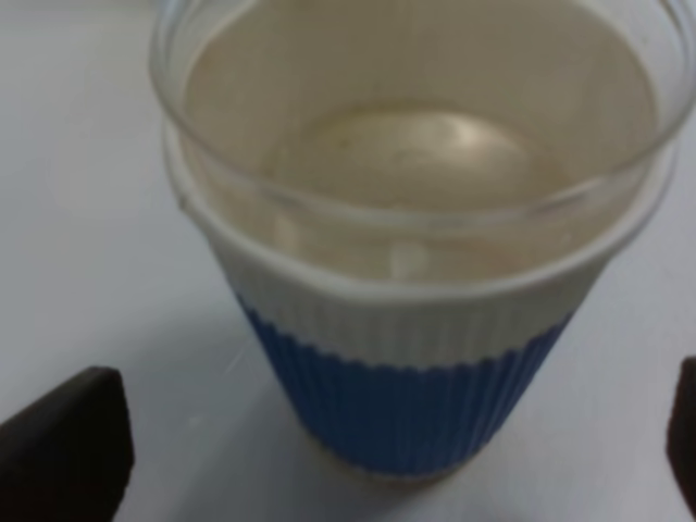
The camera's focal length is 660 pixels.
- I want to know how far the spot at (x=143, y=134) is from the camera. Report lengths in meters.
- 0.228 m or so.
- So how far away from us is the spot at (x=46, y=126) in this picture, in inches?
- 9.0 in, roughly.
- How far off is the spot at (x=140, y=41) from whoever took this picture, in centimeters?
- Looks like 25.3 cm.
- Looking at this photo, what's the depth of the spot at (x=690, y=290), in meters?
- About 0.190 m from the camera.
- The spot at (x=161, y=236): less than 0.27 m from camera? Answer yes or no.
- yes
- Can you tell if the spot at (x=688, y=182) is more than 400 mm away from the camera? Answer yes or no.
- no
